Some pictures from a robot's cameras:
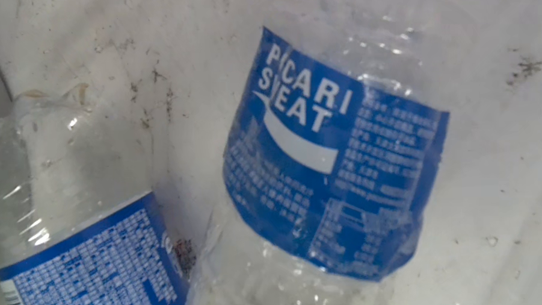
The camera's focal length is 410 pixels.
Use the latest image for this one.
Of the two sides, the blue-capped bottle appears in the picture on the left.
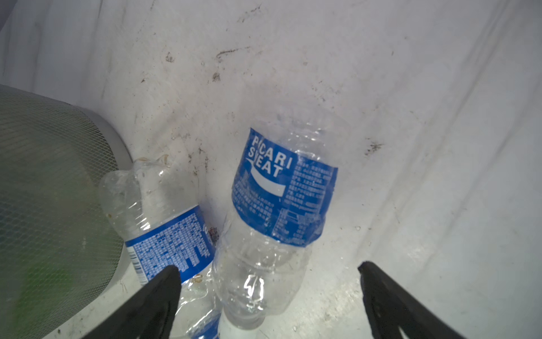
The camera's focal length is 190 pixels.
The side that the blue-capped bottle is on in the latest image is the left.
